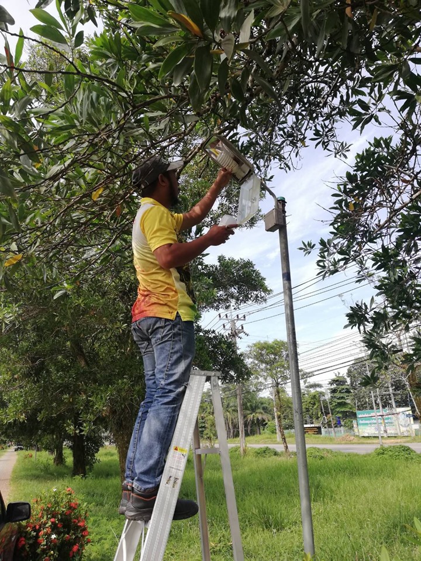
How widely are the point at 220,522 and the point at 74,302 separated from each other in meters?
4.04

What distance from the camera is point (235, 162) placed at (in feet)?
7.10

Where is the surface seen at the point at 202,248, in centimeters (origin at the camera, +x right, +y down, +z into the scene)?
(-4, -14, 191)

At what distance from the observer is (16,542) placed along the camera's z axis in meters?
3.81

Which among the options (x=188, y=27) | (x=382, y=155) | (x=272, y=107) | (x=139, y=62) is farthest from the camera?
(x=382, y=155)

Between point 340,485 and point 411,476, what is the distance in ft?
6.42

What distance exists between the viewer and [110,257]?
3.42m

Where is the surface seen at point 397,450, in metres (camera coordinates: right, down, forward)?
(7.85, 7.14, 17.70)

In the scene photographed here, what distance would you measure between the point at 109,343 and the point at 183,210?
3145 mm

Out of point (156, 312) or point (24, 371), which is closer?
point (156, 312)

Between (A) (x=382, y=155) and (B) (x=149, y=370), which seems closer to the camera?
(B) (x=149, y=370)

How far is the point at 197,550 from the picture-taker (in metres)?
5.18

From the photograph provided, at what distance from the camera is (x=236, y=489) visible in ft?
29.9

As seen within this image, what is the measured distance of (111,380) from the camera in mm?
7109

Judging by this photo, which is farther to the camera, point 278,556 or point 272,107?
point 278,556

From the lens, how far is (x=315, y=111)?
3527 mm

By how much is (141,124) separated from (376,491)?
7.11m

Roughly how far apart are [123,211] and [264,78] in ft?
4.69

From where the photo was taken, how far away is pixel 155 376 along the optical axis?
2041 millimetres

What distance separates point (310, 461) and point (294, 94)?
550 inches

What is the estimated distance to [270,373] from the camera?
23.2m

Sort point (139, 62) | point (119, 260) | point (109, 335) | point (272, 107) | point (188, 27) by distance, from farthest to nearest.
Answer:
point (109, 335) → point (119, 260) → point (272, 107) → point (139, 62) → point (188, 27)

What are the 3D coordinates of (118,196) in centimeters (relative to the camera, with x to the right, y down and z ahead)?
(-61, -56, 282)
